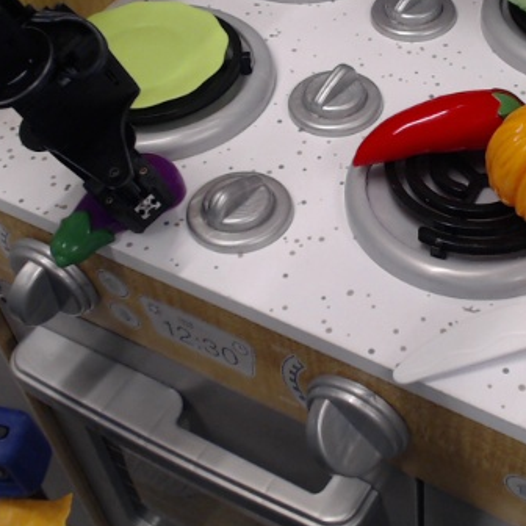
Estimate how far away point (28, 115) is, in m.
0.406
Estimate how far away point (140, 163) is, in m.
0.436
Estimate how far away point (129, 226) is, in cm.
45.6
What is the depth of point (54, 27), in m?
0.410
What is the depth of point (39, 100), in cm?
40.6
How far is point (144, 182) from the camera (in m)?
0.445
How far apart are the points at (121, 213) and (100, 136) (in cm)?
3.9
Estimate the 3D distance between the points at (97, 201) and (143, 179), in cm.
2.3
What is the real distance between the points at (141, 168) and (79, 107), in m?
0.039
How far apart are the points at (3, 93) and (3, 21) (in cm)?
3.2
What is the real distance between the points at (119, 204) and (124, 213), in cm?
0.7
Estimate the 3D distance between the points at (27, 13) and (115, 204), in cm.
9.5
